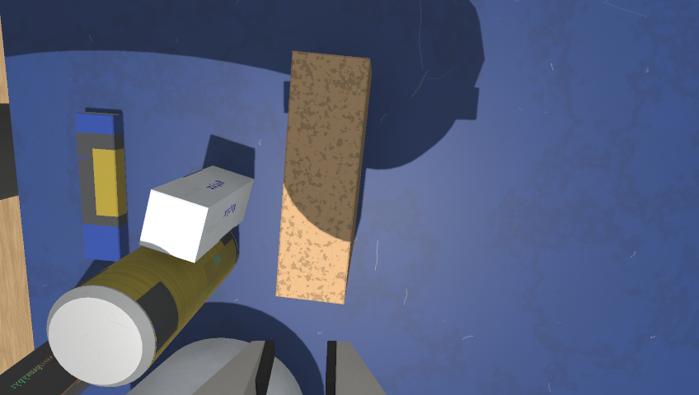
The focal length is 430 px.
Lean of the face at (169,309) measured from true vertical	0°
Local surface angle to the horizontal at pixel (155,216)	0°
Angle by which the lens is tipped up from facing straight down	13°
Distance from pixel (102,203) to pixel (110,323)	146 millimeters
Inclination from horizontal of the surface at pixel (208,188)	90°
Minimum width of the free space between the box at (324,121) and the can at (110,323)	51 millimeters
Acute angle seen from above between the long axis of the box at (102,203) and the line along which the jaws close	87°
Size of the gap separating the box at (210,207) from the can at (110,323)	5 millimeters
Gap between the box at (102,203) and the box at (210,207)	58 millimeters
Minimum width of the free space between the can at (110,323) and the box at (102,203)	34 millimeters
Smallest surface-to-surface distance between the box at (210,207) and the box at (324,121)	41 millimeters
